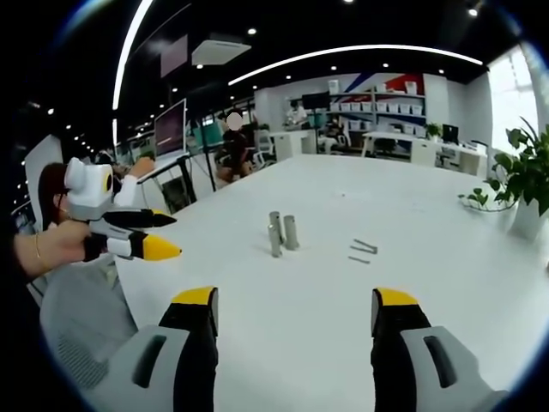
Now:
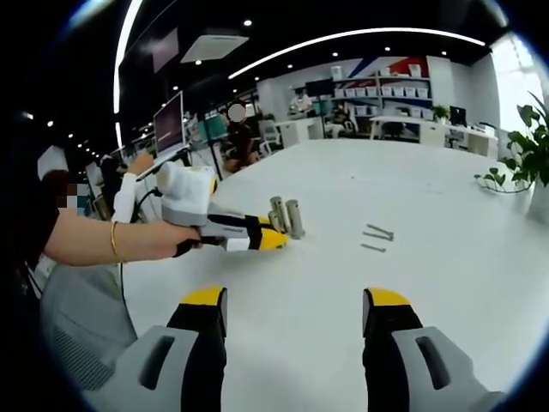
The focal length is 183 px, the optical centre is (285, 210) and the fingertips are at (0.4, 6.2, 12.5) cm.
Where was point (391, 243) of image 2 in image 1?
[375, 256]
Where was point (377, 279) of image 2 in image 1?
[362, 287]
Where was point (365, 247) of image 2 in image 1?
[352, 259]
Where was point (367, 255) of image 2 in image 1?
[353, 267]
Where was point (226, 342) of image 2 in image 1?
[217, 341]
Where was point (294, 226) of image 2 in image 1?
[290, 238]
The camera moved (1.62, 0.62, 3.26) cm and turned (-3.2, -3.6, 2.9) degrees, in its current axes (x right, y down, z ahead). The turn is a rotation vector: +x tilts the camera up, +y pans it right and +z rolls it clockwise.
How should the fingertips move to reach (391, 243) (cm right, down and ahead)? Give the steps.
Match in image 1: (375, 256)
Lens distortion: too large to triangulate
Depth by eye ≈ 24.6 cm
Right of the camera ≈ 16.5 cm
Down from the camera ≈ 5.2 cm
Offset = (right, down, depth) − fingertips = (16.5, 5.2, 24.6) − (0.4, 6.2, 12.5) = (16.1, -1.0, 12.1) cm
Is that point where the fingertips would close? no
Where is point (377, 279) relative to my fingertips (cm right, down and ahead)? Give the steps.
Match in image 1: (362, 287)
Lens distortion: too large to triangulate
Depth by eye ≈ 20.0 cm
Right of the camera ≈ 11.8 cm
Down from the camera ≈ 8.9 cm
Offset = (right, down, depth) − fingertips = (11.8, 8.9, 20.0) − (0.4, 6.2, 12.5) = (11.4, 2.7, 7.5) cm
Is that point where the fingertips would close? no
